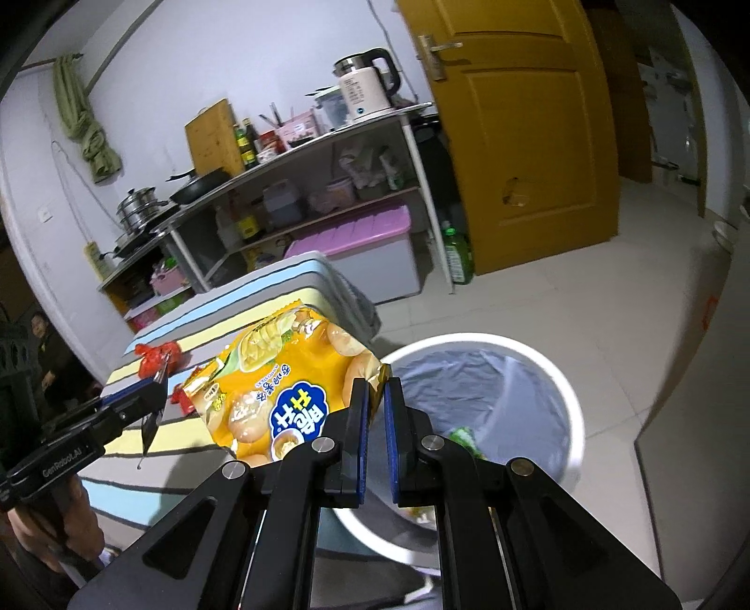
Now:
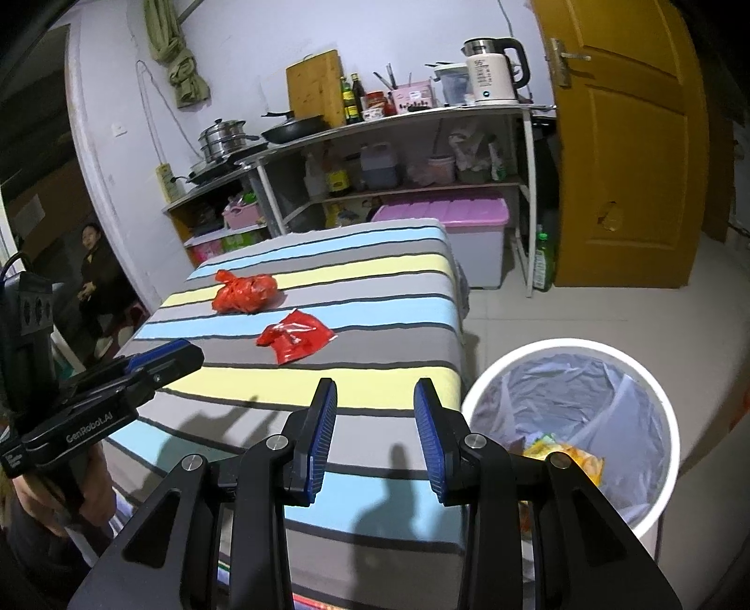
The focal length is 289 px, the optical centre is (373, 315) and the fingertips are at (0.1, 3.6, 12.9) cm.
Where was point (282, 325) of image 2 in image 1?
[185, 383]
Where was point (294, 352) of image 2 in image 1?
[193, 404]
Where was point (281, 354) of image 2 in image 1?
[185, 407]
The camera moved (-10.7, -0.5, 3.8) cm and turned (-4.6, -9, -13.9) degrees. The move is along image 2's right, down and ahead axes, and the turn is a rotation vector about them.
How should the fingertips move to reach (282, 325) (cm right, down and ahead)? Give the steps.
Same point in image 1: (185, 383)
Lens distortion: too large to triangulate
Estimated depth ≈ 33.0 cm
Right of the camera ≈ -10.7 cm
Down from the camera ≈ 1.3 cm
Offset = (right, down, depth) − fingertips = (-10.7, 1.3, 33.0) − (0.1, 3.6, 12.9) = (-10.8, -2.3, 20.1) cm
If I closed now, would that point be between the fingertips? no
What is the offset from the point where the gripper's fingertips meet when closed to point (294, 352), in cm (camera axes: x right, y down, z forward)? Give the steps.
Same point in image 1: (193, 404)
Lens distortion: too large to triangulate
Estimated depth ≈ 29.3 cm
Right of the camera ≈ -8.3 cm
Down from the camera ≈ 3.9 cm
Offset = (right, down, depth) − fingertips = (-8.3, 3.9, 29.3) − (0.1, 3.6, 12.9) = (-8.4, 0.3, 16.4) cm
If I closed now, would that point be between the fingertips? no
